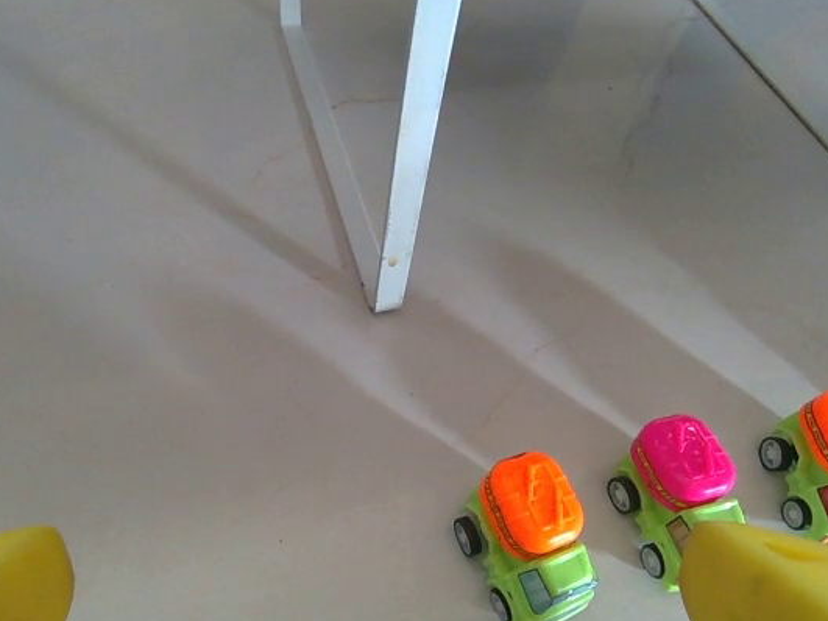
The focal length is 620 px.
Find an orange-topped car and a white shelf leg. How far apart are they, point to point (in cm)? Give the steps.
Orange-topped car: at (532, 539), depth ≈ 17.7 cm
White shelf leg: at (412, 125), depth ≈ 17.5 cm
Gap in the image plane ≈ 12.4 cm
Depth gap = 17.7 - 17.5 = 0.2 cm
Distance = sqrt(gap in the image plane^2 + depth gap^2) = sqrt(12.4^2 + 0.2^2) = 12.4 cm
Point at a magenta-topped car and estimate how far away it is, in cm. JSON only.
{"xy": [679, 482], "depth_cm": 19.2}
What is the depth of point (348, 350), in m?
0.24
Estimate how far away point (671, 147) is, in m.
0.33
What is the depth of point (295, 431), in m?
0.22
